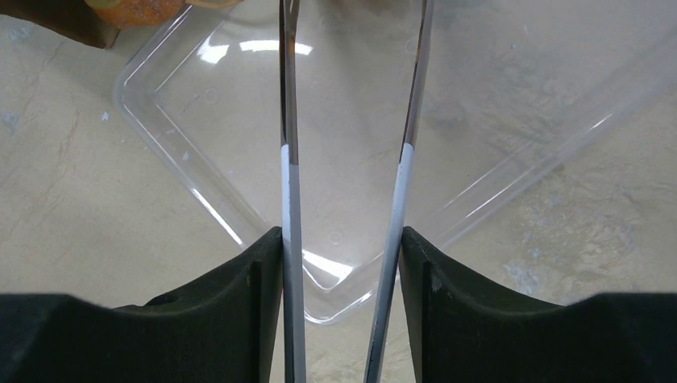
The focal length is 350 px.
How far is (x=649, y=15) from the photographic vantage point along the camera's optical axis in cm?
21.9

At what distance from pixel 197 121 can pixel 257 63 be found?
0.06 m

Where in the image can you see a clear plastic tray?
[238,94]

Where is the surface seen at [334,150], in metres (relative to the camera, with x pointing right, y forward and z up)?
(-0.003, 0.261, 0.031)

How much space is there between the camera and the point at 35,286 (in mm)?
320

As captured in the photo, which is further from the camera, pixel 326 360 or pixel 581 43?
pixel 326 360

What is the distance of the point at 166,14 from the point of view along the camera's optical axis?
9.07 inches

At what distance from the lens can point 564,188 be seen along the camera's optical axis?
0.808 ft

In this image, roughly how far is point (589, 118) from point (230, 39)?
0.26 meters

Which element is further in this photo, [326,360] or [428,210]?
[326,360]

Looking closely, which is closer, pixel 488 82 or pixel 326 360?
pixel 488 82

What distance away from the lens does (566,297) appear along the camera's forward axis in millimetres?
263

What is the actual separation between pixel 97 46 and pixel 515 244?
1.135 feet

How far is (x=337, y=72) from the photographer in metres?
0.25

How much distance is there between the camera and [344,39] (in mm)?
243

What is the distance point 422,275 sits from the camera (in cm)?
9.4

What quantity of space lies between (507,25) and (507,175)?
0.10 m

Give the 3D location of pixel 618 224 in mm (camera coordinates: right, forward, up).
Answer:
(205, 247, -24)
